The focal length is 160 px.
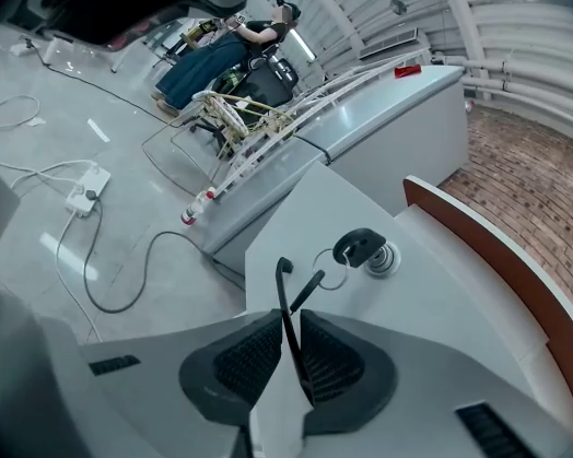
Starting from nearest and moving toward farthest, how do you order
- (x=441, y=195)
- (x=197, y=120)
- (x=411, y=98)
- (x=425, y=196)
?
(x=441, y=195)
(x=425, y=196)
(x=411, y=98)
(x=197, y=120)

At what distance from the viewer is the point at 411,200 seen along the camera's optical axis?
0.288 m

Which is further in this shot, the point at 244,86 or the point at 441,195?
the point at 244,86

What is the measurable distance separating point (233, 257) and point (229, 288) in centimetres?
15.0

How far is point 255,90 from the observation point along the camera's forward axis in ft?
4.410

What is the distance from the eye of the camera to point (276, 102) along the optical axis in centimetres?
143.7

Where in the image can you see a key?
(359, 244)

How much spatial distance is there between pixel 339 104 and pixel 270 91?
0.964 m

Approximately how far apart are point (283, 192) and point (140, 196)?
638 mm

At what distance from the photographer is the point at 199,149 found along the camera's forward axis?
1419 millimetres

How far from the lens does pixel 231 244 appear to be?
71.7 centimetres

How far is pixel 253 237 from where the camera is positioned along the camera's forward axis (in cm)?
71.5

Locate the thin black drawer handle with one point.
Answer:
(284,295)

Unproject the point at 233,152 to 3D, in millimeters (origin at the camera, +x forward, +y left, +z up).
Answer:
(2025, 707, 1016)

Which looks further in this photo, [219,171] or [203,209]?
[219,171]

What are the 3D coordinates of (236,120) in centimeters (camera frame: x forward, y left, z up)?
(75.1, 26.1, 56.3)

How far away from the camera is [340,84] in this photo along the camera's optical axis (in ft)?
4.023

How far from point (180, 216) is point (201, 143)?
4.119 feet

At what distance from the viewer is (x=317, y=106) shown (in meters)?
0.867
